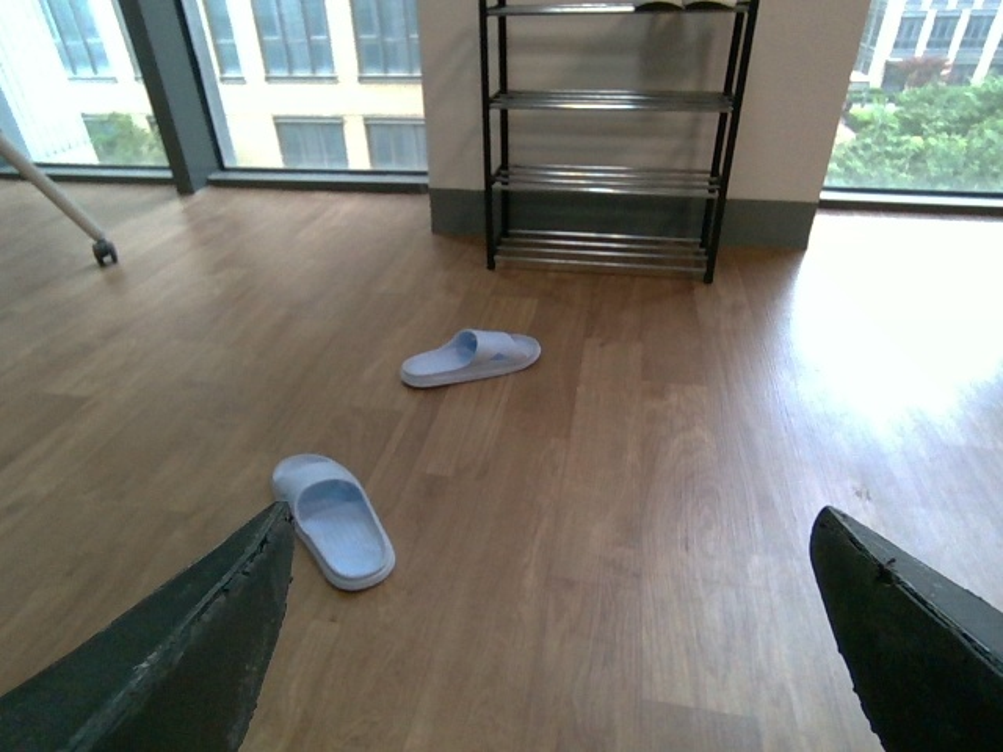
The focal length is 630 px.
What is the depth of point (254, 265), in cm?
152.2
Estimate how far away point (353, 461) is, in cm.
89.7
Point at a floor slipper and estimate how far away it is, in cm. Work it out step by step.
Position in the image: (336, 520)
Edges: (303, 538), (367, 499)
Span in pixels = √((367 − 303)² + (538 − 499)²) = 75 px
Physical span ≈ 8.9 cm
Depth = focal length × physical span / span in pixels = 630 × 8.9 / 75 = 74.8 cm
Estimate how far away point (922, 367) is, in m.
1.08
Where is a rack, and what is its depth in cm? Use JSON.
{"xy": [586, 254], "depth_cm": 151.7}
